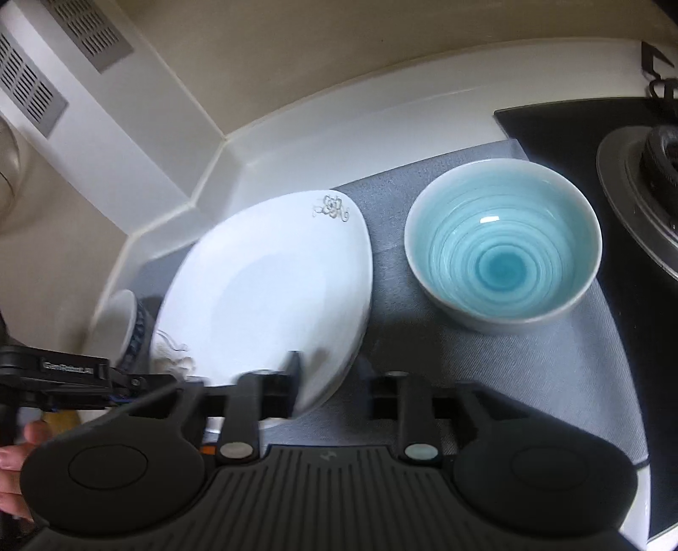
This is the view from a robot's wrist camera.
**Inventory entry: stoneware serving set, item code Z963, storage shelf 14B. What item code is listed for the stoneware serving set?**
Z963

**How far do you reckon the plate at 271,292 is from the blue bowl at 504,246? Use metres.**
Approximately 0.185 m

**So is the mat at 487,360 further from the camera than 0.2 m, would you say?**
No

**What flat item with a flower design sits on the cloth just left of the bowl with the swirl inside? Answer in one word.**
Plate

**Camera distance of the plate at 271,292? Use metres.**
Approximately 0.264 m

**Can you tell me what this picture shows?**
A black gripper is held over a kitchen counter where a white plate and some bowls are set out near a stove burner.

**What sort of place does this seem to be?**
It looks like a kitchen counter beside a stove.

